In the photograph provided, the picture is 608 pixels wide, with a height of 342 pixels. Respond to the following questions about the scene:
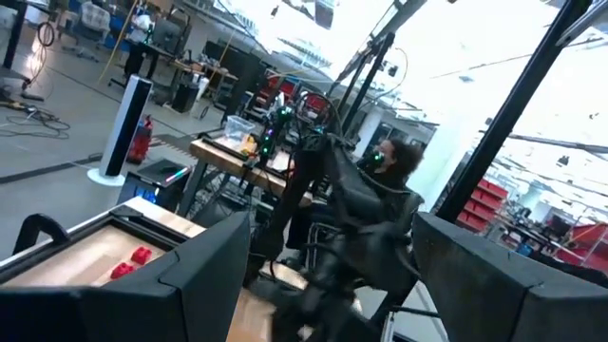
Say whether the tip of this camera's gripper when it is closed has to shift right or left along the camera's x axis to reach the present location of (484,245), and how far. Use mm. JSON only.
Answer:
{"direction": "right", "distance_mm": 36}

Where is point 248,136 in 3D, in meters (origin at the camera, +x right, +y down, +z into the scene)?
(-0.438, -0.286, 2.356)

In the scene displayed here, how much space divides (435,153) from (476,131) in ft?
1.776

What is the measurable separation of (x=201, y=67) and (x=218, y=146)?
363.3 cm

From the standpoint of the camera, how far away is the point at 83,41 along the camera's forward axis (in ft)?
16.137

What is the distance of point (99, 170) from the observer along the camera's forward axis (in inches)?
108.61

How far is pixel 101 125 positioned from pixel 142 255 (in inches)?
154.19

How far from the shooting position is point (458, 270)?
0.080 meters

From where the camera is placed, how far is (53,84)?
14.425 ft

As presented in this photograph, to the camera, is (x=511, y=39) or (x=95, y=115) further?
(x=95, y=115)

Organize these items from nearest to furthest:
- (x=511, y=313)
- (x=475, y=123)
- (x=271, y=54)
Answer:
(x=511, y=313) → (x=475, y=123) → (x=271, y=54)

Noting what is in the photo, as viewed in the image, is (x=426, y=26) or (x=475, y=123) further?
(x=426, y=26)

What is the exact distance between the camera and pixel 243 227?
0.309 feet

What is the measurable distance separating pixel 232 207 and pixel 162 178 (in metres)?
0.776

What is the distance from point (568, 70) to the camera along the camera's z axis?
3.693 m

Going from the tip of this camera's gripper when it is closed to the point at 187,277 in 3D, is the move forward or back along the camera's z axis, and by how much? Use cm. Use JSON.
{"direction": "back", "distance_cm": 4.8}

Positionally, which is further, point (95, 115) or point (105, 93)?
point (105, 93)

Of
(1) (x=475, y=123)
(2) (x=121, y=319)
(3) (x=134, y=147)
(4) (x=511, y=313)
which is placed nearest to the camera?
(2) (x=121, y=319)

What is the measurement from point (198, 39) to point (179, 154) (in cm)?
225.9

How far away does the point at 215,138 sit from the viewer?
209.6 centimetres

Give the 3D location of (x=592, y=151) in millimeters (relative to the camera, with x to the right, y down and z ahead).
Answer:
(3979, -309, 4233)

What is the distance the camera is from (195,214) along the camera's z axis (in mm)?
2337

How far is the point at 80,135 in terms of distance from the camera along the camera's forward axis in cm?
334.7

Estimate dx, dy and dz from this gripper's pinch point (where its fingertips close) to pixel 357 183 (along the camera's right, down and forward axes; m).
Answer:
(0.071, -0.003, 0.372)

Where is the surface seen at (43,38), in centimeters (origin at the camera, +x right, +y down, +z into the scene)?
(-357.1, -184.1, 414.9)

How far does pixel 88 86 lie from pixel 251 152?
14.748ft

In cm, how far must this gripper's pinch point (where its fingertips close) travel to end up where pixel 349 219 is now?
32.2
